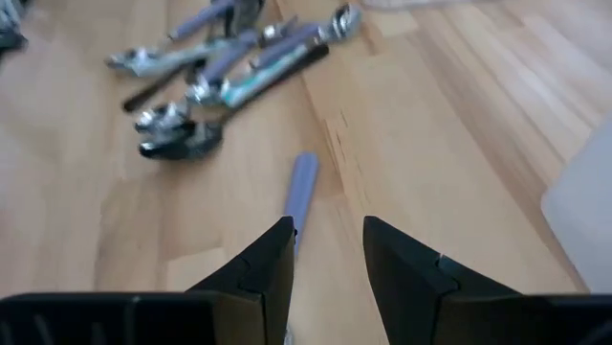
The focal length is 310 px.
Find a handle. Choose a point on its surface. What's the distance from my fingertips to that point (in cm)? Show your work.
Where the fingertips would meet: pixel (333, 226), depth ≈ 10.9 cm
Handle: pixel (307, 161), depth ≈ 24.4 cm
Forward = object depth - fingertip depth = 24.4 - 10.9 = 13.5 cm
Right of the fingertips ≈ -0.7 cm
Down from the fingertips ≈ -2.8 cm
Distance = sqrt(forward^2 + right^2 + down^2) = sqrt(13.5^2 + (-0.7)^2 + (-2.8)^2) = 13.8 cm
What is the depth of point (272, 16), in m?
0.364
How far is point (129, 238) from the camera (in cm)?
22.8
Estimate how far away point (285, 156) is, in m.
0.254
